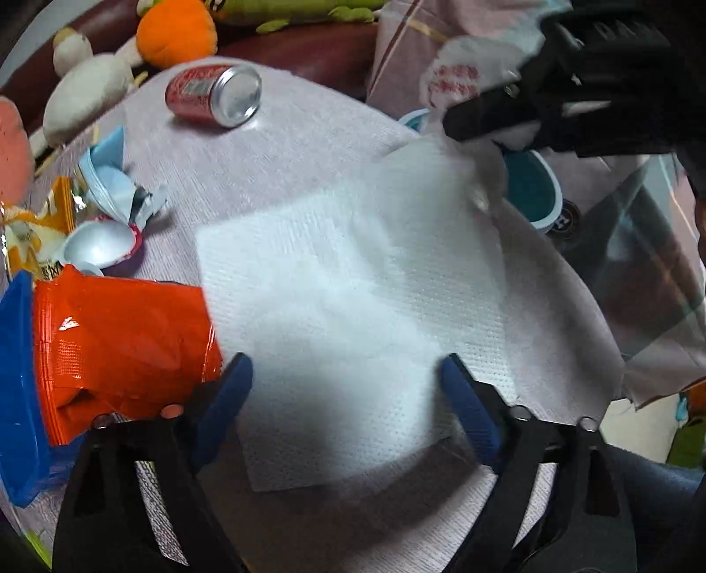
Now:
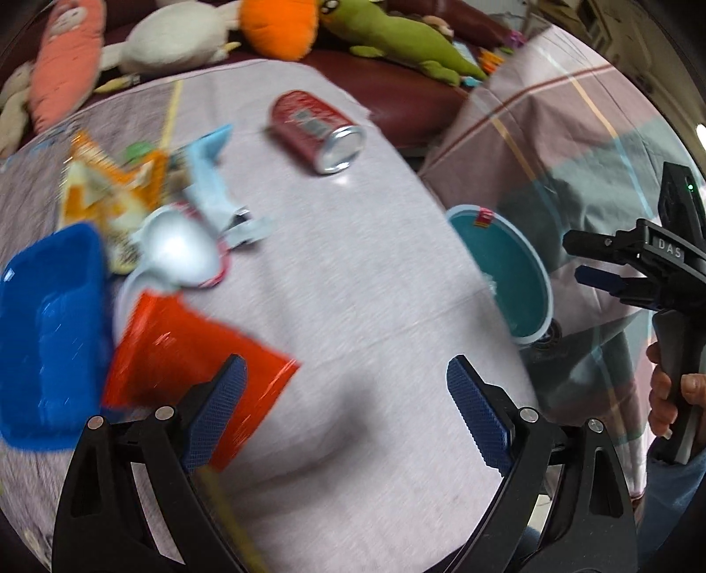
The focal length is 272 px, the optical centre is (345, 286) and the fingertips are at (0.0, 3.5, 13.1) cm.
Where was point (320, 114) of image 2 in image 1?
[205, 75]
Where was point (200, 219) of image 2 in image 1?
[112, 219]
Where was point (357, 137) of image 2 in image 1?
[247, 76]
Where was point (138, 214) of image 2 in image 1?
[58, 240]
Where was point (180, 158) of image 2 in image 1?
[77, 175]
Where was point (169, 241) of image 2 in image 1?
[87, 247]
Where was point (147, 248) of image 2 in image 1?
[67, 260]
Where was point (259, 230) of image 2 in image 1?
[158, 199]
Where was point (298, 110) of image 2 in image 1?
[186, 84]
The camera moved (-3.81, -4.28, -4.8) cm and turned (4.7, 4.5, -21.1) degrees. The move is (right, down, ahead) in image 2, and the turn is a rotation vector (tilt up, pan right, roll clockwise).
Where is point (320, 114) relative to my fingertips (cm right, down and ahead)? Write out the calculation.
Same point in image 1: (205, 75)
Lens distortion: too large to triangulate
Depth by eye ≈ 21.3 cm
Right of the camera ≈ -2.3 cm
Down from the camera ≈ -15.9 cm
From the fingertips = (right, down, depth) − fingertips = (-2.3, -15.9, 21.3) − (0.0, 3.5, 13.1) = (-2.3, -19.4, 8.2) cm
Between the fingers? no
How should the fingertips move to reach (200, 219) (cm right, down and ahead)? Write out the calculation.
Same point in image 1: (112, 219)
Lens distortion: too large to triangulate
Depth by eye ≈ 16.6 cm
Right of the camera ≈ -10.1 cm
Down from the camera ≈ -4.7 cm
From the fingertips = (right, down, depth) − fingertips = (-10.1, -4.7, 16.6) − (0.0, 3.5, 13.1) = (-10.1, -8.2, 3.5) cm
Between the fingers? no
